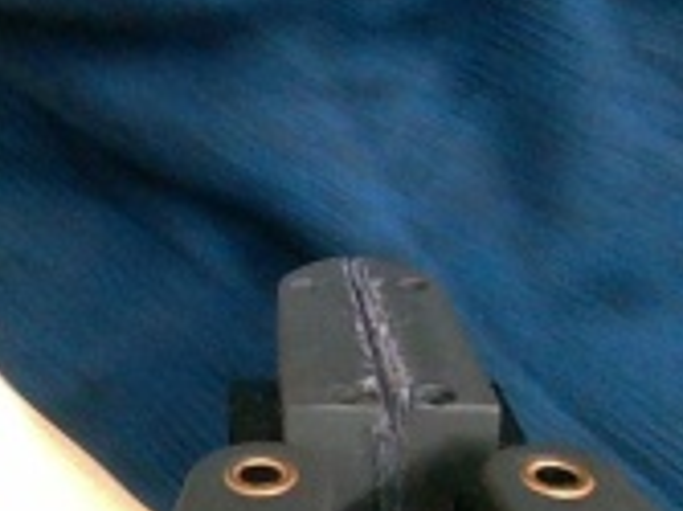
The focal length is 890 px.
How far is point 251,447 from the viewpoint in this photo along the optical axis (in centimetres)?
7.6

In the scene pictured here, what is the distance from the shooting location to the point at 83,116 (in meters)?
0.147

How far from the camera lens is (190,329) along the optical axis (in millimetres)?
140

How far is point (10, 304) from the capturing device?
141 mm

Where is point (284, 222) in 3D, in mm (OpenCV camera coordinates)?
(-10, -5, 150)

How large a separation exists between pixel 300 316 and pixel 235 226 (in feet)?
0.194

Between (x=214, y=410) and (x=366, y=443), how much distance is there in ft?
0.185

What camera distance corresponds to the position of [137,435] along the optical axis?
0.132m

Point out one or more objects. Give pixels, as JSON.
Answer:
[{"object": "blue knit", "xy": [550, 96]}]

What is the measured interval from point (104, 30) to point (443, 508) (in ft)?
0.348

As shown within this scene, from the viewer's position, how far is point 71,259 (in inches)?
5.73

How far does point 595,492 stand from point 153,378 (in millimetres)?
80

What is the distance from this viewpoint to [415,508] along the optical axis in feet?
0.264

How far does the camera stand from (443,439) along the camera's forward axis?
0.261ft

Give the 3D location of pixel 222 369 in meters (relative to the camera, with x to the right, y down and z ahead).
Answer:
(-0.019, 0.018, 0.140)
